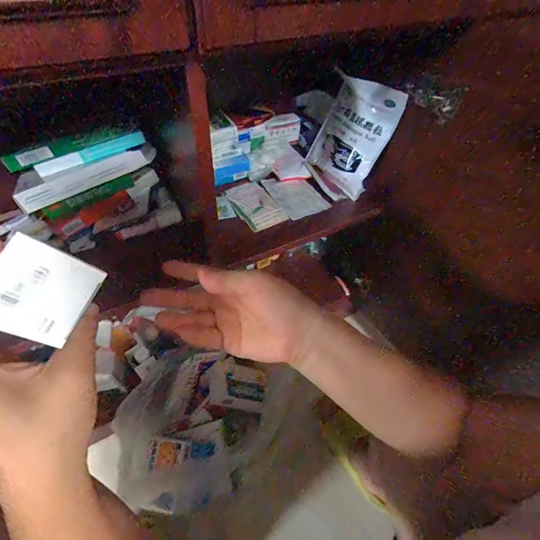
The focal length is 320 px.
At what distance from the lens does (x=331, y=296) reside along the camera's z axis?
63.7 centimetres

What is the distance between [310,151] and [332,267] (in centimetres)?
29.6

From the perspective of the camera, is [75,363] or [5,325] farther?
[75,363]

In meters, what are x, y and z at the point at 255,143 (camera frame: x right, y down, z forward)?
(-0.034, -0.296, 0.748)

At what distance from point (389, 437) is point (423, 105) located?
21.00 inches

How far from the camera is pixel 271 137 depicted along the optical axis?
30.22 inches

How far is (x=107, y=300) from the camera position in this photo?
1.927 ft

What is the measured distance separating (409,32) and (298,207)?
331 mm

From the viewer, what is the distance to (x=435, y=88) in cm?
49.7

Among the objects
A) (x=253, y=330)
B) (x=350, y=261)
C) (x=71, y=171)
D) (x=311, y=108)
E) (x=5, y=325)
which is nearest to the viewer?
(x=5, y=325)

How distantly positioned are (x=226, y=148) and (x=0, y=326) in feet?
1.849

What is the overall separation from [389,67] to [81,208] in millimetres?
587

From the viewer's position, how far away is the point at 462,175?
53.4 centimetres

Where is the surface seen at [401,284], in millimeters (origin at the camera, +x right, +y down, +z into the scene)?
(245, 28, 593)

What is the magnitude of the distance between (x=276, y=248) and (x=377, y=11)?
15.64 inches

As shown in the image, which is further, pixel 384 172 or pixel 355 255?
pixel 384 172

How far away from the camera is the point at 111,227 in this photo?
1.835 feet

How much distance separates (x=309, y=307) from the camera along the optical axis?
0.862ft

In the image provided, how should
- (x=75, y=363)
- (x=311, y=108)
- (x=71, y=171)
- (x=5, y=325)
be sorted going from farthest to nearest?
(x=311, y=108) > (x=71, y=171) > (x=75, y=363) > (x=5, y=325)

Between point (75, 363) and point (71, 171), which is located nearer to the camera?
point (75, 363)

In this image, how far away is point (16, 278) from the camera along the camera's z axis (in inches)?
6.77

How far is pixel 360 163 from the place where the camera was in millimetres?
682

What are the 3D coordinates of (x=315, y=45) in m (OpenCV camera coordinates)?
(0.091, -0.449, 0.637)
